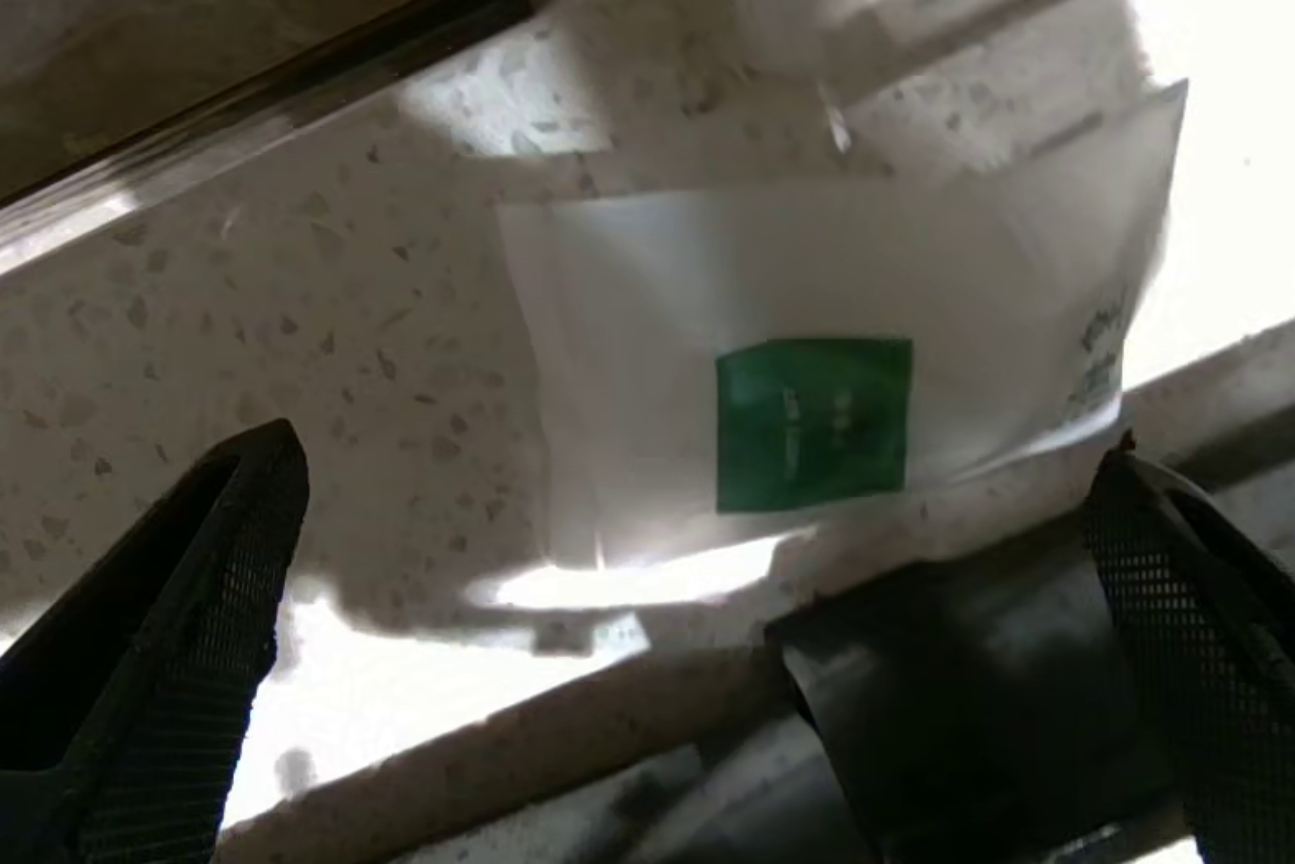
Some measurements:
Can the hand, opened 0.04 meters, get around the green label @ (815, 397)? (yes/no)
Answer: yes
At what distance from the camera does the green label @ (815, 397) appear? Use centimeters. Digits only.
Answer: 14.6
